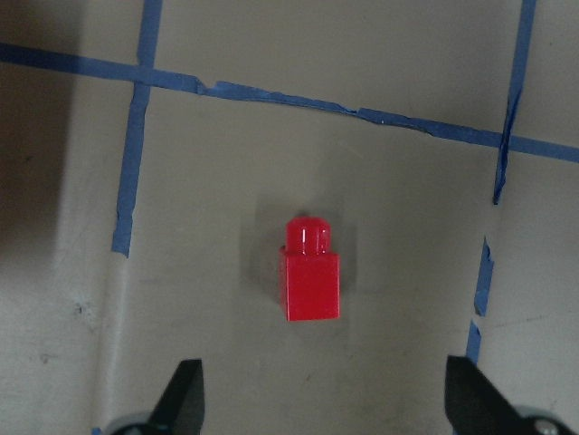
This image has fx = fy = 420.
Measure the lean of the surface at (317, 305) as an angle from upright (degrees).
Around 86 degrees
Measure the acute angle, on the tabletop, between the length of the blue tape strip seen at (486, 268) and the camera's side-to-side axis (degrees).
Around 83 degrees
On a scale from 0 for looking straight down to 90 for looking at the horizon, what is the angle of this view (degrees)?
Around 10 degrees
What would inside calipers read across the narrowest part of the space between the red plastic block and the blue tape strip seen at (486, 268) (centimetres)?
Around 10.8 cm
